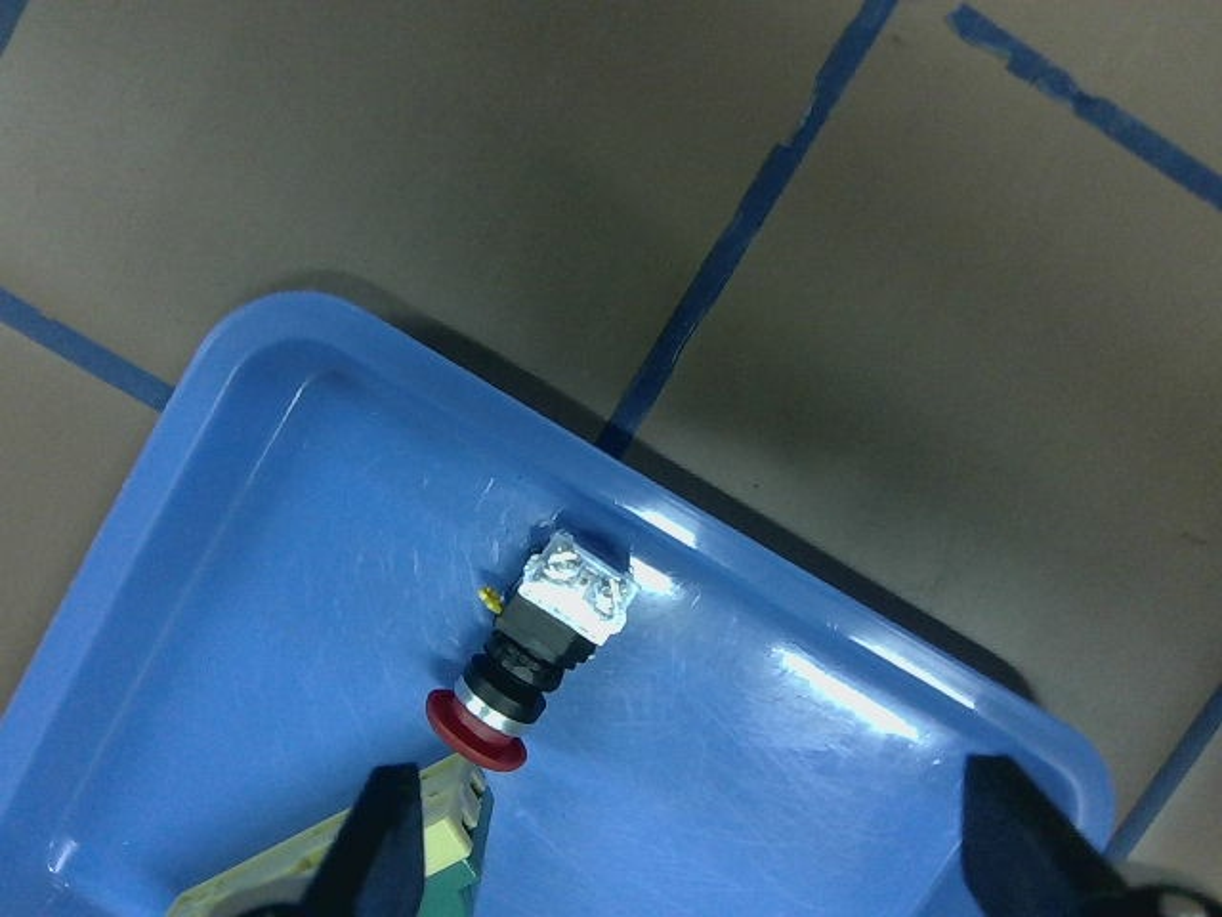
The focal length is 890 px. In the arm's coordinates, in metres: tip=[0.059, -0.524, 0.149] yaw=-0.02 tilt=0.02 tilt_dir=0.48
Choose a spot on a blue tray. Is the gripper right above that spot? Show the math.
Blue tray: pixel (757, 749)
Spot straight below the gripper: (646, 585)
Offset right in the picture ≈ 0.038 m
Offset up in the picture ≈ -0.061 m
Picture right, in the arm's axes = (cos(yaw), sin(yaw)) = (cos(-0.02), sin(-0.02)) = (1.000, -0.020)
Picture up, in the arm's axes = (-sin(yaw), cos(yaw)) = (0.020, 1.000)
Move = offset right × picture right + offset up × picture up = 0.038 × (1.000, -0.020) + (-0.061) × (0.020, 1.000) = (0.037, -0.062) m
New position = tip + move = (0.059, -0.524) + (0.037, -0.062) = (0.096, -0.586) m
Distance to move = √(0.037² + (-0.062)²) = 0.072 m
Lined up (within 0.02 m)? 0.072 ≥ 0.02, so no
